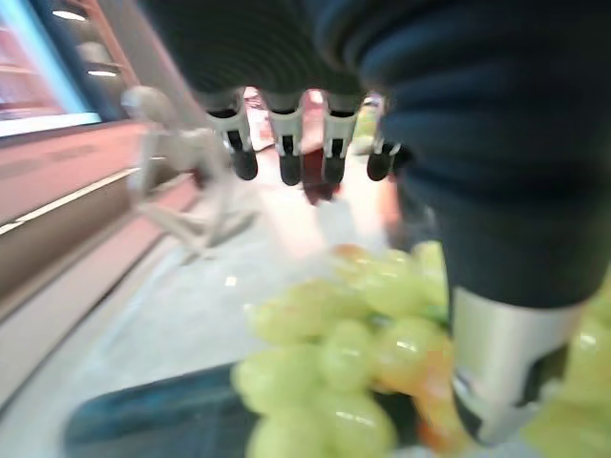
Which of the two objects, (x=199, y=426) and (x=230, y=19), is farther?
(x=199, y=426)

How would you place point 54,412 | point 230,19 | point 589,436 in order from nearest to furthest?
point 230,19, point 589,436, point 54,412

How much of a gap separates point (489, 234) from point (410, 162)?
0.020m

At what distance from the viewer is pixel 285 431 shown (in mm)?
97

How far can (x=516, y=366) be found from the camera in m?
0.061

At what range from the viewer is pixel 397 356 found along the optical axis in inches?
4.35

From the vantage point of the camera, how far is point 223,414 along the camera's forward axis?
0.159 m

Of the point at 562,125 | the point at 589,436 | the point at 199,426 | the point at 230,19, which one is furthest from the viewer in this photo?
the point at 199,426

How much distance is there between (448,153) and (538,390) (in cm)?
5.4

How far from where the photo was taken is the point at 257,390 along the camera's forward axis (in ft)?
0.355

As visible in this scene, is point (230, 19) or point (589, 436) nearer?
point (230, 19)

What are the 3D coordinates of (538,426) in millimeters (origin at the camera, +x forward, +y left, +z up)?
(97, -74, -58)

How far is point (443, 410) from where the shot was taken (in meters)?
0.104

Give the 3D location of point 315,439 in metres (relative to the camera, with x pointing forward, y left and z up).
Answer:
(0.098, -0.001, -0.063)

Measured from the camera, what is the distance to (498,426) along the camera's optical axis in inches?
2.75

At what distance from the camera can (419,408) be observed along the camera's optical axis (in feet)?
0.356

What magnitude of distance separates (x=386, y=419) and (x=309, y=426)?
2.7 centimetres

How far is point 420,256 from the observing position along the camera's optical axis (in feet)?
0.457

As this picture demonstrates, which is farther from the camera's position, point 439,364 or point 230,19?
point 439,364

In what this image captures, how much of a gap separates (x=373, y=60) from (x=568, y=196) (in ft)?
0.124

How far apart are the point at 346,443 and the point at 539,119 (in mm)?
103

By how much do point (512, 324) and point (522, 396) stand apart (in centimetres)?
1.9

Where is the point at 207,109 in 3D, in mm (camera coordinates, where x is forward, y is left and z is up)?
(111, 39, 51)
